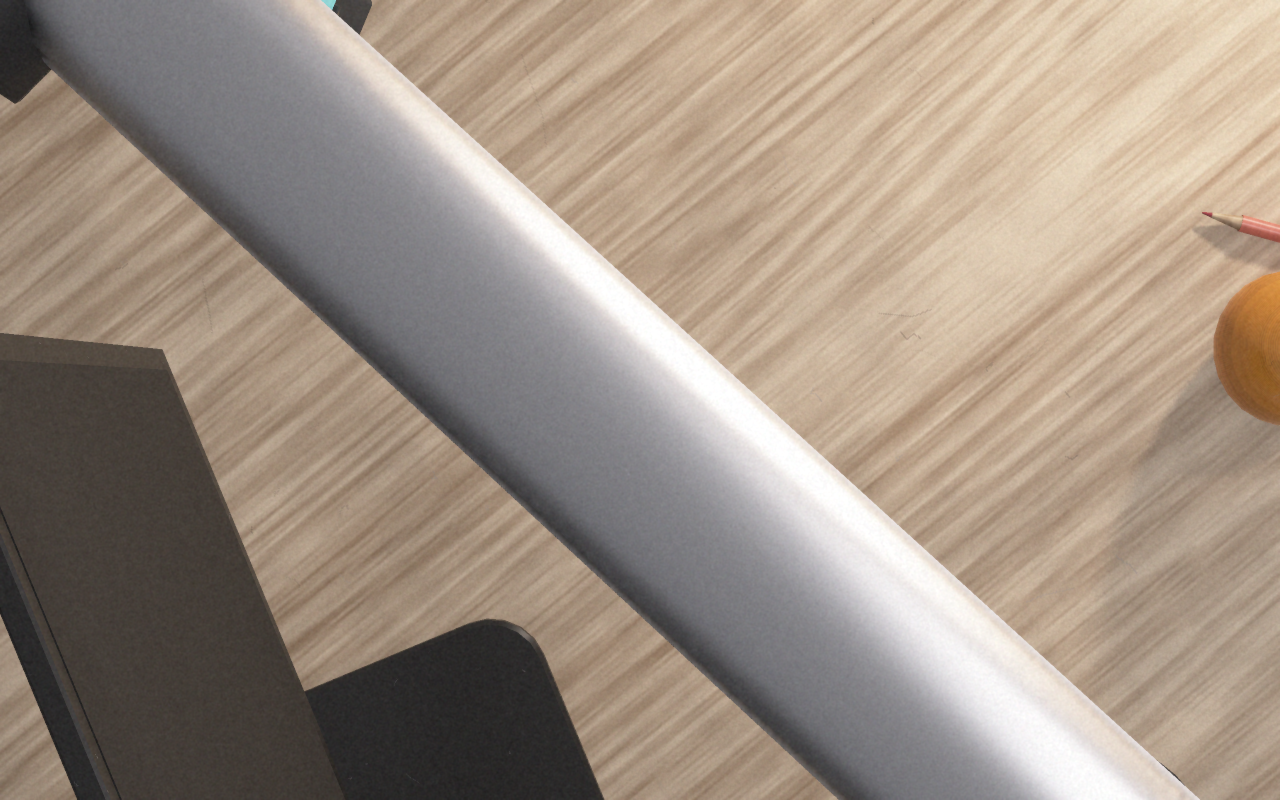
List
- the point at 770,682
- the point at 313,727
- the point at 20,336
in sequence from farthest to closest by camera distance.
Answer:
the point at 313,727 → the point at 20,336 → the point at 770,682

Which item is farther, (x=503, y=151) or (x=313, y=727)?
(x=503, y=151)

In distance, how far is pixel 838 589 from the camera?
528 millimetres

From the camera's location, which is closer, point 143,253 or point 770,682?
point 770,682

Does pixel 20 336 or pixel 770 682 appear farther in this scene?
pixel 20 336

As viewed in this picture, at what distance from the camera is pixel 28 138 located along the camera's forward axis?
1.087m

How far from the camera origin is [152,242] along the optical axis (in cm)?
108.7

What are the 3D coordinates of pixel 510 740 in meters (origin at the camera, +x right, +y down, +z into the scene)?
(-0.058, 0.151, 1.077)

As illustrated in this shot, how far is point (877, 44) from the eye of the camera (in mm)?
1087

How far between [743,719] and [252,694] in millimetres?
307

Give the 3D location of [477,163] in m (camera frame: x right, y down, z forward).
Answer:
(-0.037, -0.054, 0.553)

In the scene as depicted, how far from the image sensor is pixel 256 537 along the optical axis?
1.087m

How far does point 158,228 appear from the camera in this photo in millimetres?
1087

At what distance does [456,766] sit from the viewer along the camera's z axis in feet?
3.533

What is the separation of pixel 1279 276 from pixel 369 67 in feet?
1.948

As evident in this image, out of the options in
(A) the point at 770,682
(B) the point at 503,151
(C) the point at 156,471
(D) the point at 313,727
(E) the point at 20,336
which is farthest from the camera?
(B) the point at 503,151

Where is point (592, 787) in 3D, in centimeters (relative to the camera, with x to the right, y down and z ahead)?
(-2.1, 17.2, 107.7)

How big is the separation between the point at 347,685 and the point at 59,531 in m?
0.412

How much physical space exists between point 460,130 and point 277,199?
0.155 ft

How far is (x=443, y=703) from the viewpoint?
1077 millimetres

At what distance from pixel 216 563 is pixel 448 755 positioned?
0.773 feet

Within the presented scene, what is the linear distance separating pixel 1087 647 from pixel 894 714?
22.94 inches

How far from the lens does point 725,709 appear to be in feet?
3.566
